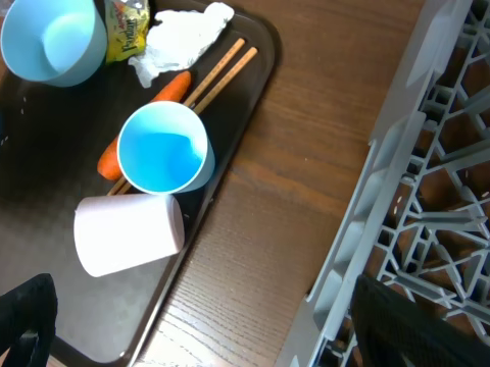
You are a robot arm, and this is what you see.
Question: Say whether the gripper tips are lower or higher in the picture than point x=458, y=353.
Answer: higher

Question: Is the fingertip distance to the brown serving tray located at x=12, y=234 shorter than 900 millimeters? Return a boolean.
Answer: true

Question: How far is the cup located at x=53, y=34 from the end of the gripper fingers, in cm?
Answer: 41.3 centimeters

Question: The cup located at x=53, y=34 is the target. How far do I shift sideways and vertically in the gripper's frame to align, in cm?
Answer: left: 18.9 centimeters / up: 6.9 centimeters

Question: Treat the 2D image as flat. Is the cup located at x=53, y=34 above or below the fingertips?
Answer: above

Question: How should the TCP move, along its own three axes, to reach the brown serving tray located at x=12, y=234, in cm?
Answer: left: 23.0 centimeters / down: 14.6 centimeters / forward: 25.1 centimeters

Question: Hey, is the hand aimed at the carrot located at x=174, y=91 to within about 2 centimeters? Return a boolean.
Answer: false

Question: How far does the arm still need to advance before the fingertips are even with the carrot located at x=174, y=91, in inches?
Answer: 10.8 inches

